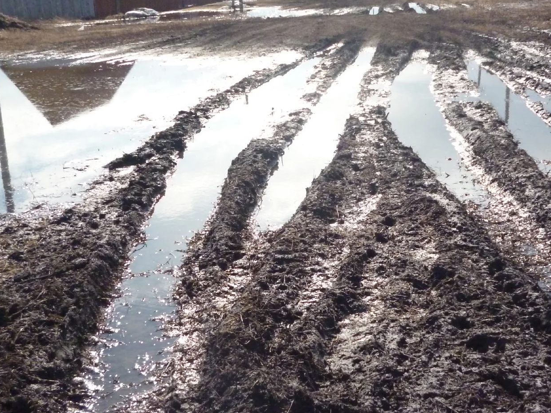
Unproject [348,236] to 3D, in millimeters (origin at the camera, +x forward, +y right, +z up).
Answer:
(5876, 619, -260)

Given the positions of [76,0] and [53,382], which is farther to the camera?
[76,0]

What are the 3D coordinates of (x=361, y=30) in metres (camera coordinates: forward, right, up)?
(24.45, 3.06, 6.27)

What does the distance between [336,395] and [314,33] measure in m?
22.0

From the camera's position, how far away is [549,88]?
11986mm

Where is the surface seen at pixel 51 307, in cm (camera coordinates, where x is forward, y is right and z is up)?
(490, -155, -70)

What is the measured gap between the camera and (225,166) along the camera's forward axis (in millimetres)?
8788

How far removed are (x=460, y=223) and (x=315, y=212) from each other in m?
1.35

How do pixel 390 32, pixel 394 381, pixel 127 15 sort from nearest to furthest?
pixel 394 381 < pixel 390 32 < pixel 127 15

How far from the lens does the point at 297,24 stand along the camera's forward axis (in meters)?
29.4

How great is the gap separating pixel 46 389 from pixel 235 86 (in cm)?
1077

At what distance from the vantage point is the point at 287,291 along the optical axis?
489cm

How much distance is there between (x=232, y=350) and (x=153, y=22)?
3544 cm

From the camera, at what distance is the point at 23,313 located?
482cm

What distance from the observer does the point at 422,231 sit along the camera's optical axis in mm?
5873

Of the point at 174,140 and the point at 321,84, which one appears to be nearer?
the point at 174,140

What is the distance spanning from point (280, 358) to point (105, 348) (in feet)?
4.20

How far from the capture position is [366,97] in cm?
1208

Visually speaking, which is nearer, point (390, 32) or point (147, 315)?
point (147, 315)

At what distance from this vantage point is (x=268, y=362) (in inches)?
156

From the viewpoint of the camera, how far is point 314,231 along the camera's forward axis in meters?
5.97

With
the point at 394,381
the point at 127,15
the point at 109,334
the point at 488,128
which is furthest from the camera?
the point at 127,15

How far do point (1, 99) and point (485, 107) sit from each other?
964 centimetres
